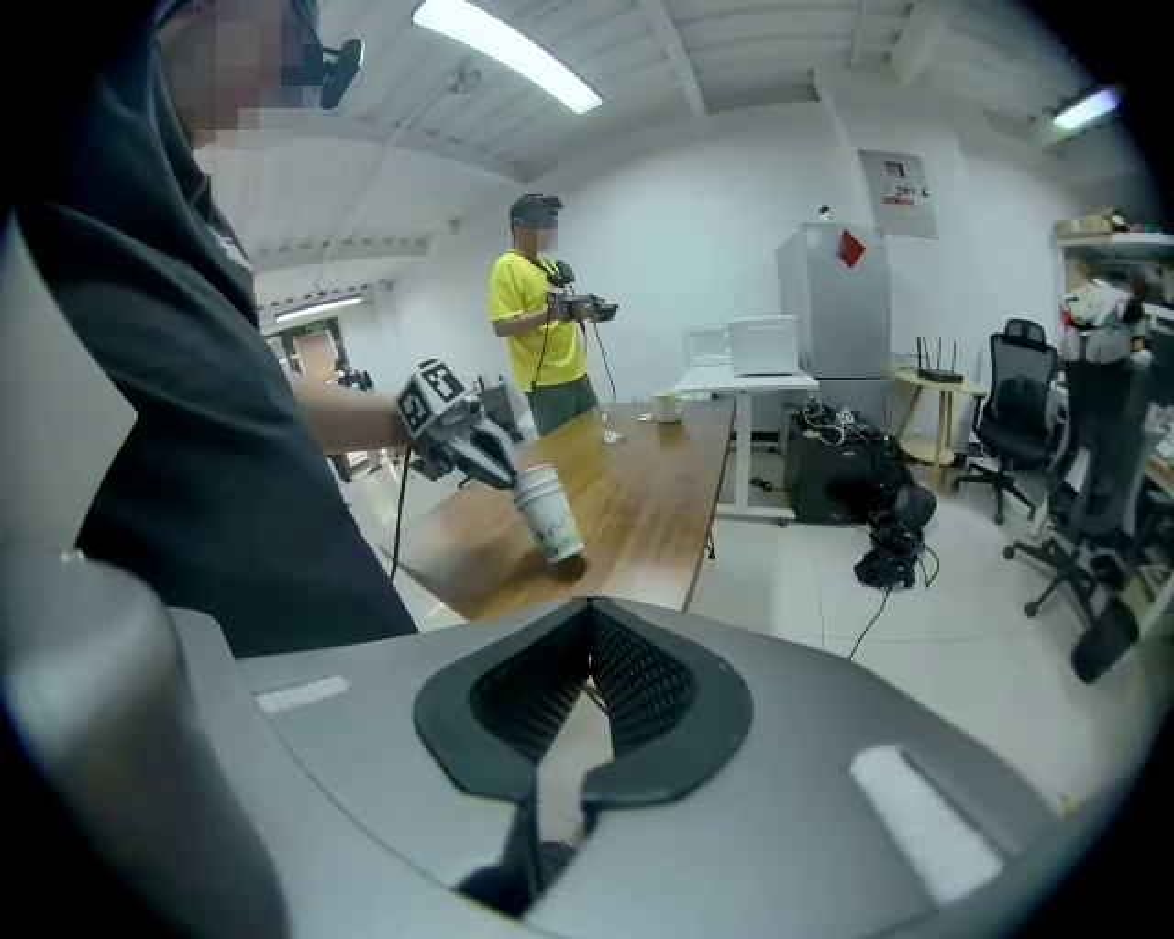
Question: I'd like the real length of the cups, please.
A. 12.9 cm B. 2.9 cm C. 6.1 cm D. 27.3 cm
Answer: A.

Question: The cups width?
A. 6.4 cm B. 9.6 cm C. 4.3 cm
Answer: A.

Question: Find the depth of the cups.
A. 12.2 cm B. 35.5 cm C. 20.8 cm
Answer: B.

